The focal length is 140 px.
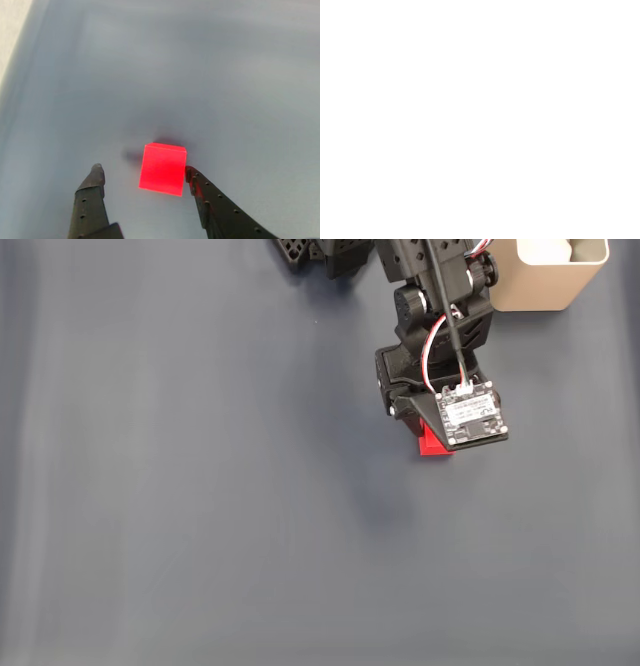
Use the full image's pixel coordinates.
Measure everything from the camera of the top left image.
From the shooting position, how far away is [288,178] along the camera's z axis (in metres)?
0.140

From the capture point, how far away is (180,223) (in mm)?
141

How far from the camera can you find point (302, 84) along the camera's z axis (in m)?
0.146

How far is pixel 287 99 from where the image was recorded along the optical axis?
0.146 m

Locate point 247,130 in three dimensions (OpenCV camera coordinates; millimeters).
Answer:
(91, 11, 146)

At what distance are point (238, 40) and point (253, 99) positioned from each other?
0.225ft

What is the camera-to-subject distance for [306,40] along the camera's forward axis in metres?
0.149

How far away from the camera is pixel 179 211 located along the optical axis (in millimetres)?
142

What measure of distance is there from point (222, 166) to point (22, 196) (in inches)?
8.52

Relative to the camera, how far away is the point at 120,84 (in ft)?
0.512

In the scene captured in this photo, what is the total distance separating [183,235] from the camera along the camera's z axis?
140mm

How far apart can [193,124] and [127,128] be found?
7.2 centimetres

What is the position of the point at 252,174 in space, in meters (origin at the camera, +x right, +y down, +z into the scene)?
(0.093, 0.055, 0.142)

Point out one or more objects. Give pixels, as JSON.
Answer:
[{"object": "red cube", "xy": [163, 169]}]

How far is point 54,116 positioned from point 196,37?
0.185 m
